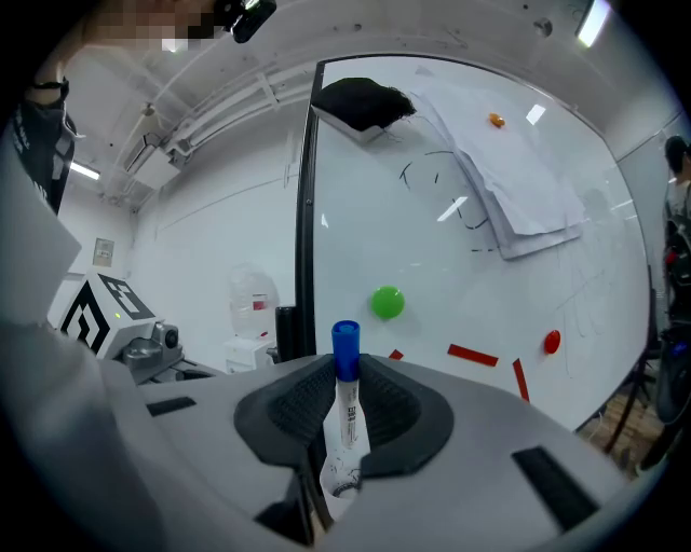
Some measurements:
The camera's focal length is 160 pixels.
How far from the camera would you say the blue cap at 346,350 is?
9.9cm
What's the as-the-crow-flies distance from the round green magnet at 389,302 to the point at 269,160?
186.1cm
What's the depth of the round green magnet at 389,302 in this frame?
13.9cm
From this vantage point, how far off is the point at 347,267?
15.9cm
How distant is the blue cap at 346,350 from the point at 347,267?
8.2cm
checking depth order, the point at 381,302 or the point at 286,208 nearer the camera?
The point at 381,302
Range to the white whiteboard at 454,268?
14.2cm
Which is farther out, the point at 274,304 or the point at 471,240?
The point at 274,304
